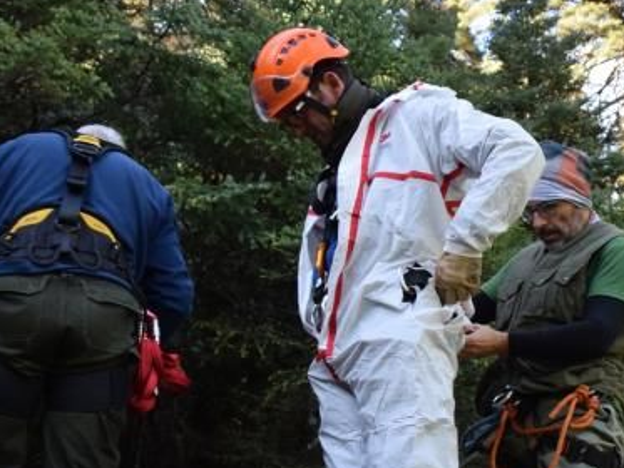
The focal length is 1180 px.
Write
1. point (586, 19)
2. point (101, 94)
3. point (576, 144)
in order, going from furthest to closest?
point (586, 19) → point (576, 144) → point (101, 94)

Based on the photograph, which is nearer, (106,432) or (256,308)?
(106,432)

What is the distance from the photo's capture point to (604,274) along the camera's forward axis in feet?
13.3

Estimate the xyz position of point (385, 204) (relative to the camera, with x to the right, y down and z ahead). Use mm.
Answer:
(230, -90, 3660)

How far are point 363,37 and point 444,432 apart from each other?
167 inches

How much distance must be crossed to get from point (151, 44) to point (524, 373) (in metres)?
4.06

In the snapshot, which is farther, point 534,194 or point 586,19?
point 586,19

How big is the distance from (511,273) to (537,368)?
0.51 metres

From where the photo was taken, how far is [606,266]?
13.4 ft

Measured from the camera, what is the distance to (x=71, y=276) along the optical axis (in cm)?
409

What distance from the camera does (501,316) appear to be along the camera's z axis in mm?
4440

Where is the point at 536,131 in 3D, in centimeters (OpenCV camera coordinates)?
(246, -113, 1286)

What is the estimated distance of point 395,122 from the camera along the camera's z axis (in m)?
3.82

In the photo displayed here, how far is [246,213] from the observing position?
6786 millimetres

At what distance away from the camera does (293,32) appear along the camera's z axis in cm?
405

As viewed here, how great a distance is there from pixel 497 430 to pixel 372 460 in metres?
0.77

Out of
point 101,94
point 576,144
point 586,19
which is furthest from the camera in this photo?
point 586,19

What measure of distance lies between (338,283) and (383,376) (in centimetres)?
36

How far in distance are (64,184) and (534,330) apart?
5.67 ft

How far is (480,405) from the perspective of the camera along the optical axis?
432 centimetres

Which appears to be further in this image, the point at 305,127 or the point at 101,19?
the point at 101,19

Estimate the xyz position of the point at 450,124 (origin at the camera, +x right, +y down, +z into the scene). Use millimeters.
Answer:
(439, -344, 3711)

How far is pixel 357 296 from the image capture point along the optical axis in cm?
362
